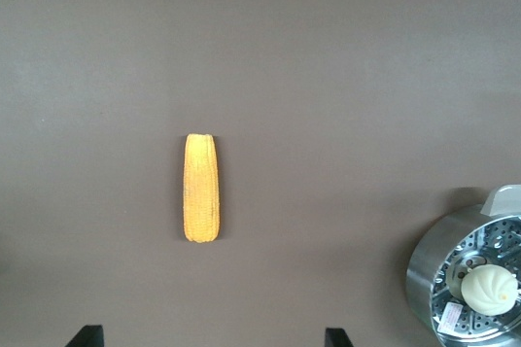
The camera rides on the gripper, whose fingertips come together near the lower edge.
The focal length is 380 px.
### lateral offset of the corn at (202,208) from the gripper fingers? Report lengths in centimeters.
4.1 left

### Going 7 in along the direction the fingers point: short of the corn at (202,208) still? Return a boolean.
True

